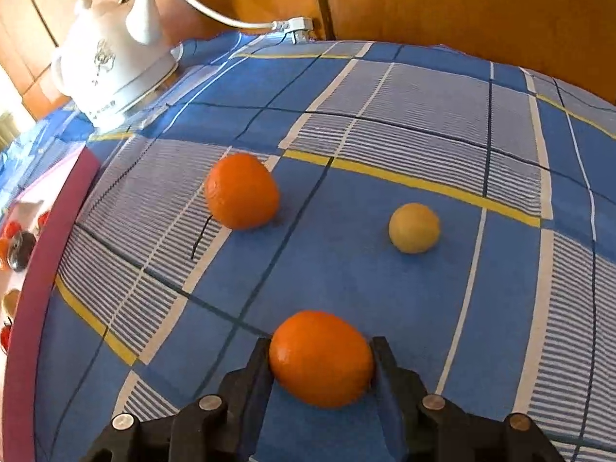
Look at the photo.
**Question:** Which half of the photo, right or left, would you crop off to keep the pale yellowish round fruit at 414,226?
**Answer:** left

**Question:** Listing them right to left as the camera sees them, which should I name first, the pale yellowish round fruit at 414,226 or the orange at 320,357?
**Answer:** the pale yellowish round fruit

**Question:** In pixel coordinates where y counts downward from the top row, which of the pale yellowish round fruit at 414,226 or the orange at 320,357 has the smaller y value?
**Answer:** the pale yellowish round fruit

